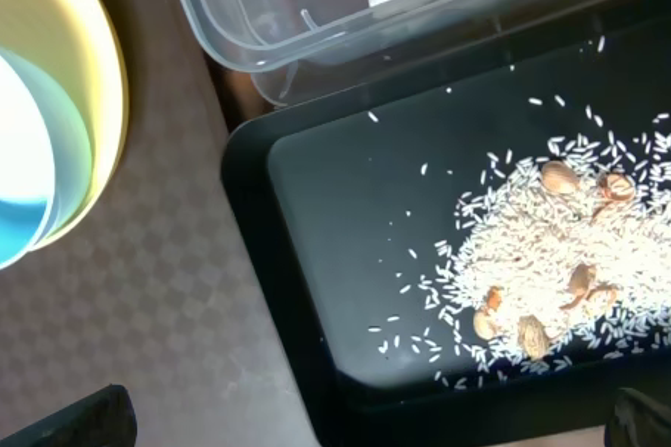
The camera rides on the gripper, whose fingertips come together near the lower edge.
gripper-frame in-plane gripper move to the yellow plate at pixel 49,25	16.4 cm to the left, 7.7 cm up
fingertip plane to the yellow plate at pixel 49,25	19.9 cm
